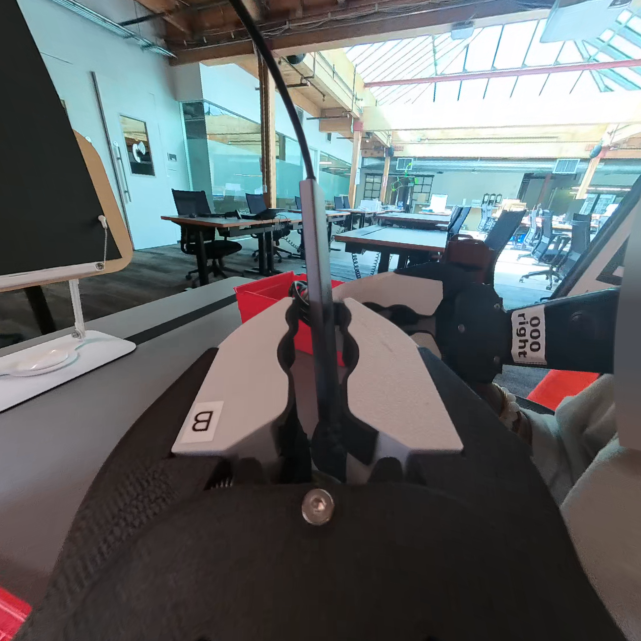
I'd like to know how much farther the spot at 530,26 is than the white stand at pixel 68,347 from where the camera is.
A) 337.8 cm B) 620.2 cm
A) 337.8 cm
Please tell me the depth of the grey table at pixel 103,400 as seen from the camera.
A) 39.2 cm B) 68.8 cm C) 22.4 cm
A) 39.2 cm
Camera-to-grey hub at pixel 313,250 range?
A) 20.8 cm B) 12.9 cm
B) 12.9 cm
is the spot at 177,393 nearer to camera compared to the spot at 308,5
A) Yes B) No
A) Yes
The spot at 58,236 from the white stand at pixel 68,347, distance?
A) 41.9 cm B) 20.4 cm
B) 20.4 cm
Which of the spot at 539,293 or the spot at 556,398 is the shorter distance from the camera?
A) the spot at 556,398 B) the spot at 539,293
A) the spot at 556,398
Of the spot at 208,426 and the spot at 58,236, which one is farther from the camera?
A) the spot at 208,426 B) the spot at 58,236
B) the spot at 58,236
